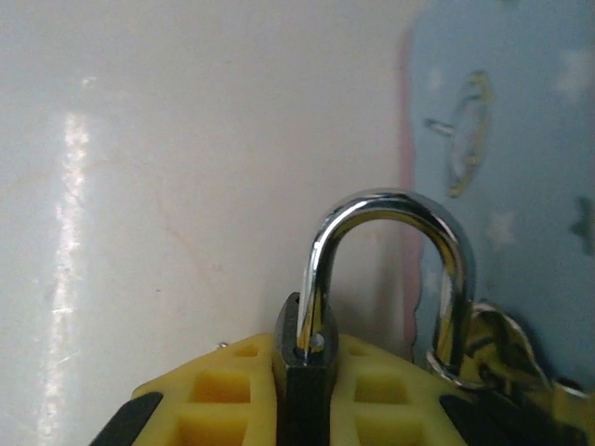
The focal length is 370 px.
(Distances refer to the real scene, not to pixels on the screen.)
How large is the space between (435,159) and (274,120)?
4.7cm

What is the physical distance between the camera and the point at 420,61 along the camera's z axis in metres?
0.103

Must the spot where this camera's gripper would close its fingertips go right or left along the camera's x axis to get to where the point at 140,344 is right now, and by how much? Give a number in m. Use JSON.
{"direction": "left", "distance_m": 0.043}

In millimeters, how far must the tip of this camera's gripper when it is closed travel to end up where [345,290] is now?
21

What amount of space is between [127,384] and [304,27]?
110 mm

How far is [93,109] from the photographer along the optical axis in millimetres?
98

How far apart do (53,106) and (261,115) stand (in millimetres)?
56

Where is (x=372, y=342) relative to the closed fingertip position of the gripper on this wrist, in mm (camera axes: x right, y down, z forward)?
(20, 0, 8)

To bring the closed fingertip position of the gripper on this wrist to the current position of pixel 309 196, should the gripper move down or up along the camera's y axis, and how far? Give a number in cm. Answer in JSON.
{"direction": "up", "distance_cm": 4.1}

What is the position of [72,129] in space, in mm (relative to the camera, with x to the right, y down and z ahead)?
(-60, -25, 98)

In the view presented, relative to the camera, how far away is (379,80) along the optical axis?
10.3 centimetres

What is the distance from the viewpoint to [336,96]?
0.102m

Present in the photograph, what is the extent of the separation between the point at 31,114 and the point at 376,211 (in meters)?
0.095

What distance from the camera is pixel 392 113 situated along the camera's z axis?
0.103 m

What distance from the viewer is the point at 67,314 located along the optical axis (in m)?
0.097

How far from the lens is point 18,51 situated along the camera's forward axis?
97mm

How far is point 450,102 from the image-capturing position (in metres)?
0.103

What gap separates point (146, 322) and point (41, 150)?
54 mm

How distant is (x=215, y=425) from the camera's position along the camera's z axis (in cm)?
5.9

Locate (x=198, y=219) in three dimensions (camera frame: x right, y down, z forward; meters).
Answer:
(-0.026, 0.000, 0.099)

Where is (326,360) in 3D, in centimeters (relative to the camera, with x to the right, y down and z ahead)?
(0.6, 2.6, 6.8)

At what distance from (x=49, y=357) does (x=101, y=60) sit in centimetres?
8.1
